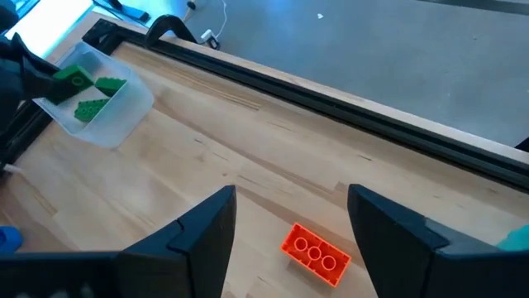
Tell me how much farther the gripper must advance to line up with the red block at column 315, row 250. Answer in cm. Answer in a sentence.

The approach depth from the fingertips to the red block at column 315, row 250 is about 12.5 centimetres.

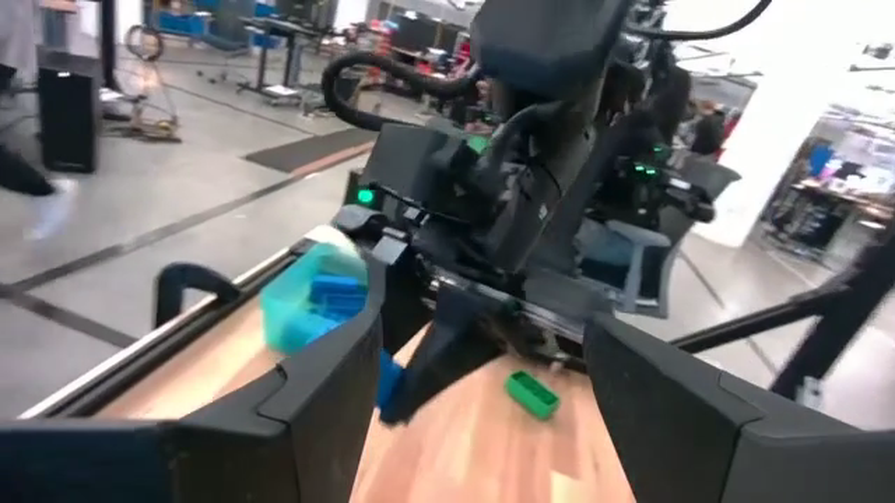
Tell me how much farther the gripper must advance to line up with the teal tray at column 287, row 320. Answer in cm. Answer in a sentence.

The approach depth from the fingertips to the teal tray at column 287, row 320 is about 35.2 centimetres.

